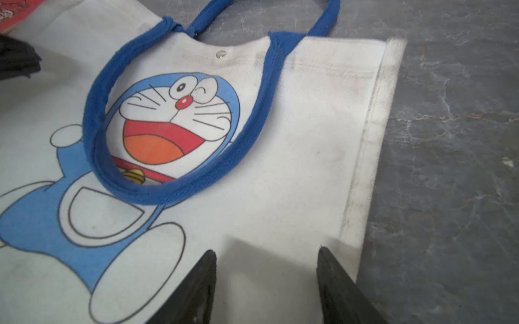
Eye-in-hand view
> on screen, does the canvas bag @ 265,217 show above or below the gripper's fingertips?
above
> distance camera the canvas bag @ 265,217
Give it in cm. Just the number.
11.5
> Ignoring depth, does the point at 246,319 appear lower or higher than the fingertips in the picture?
lower
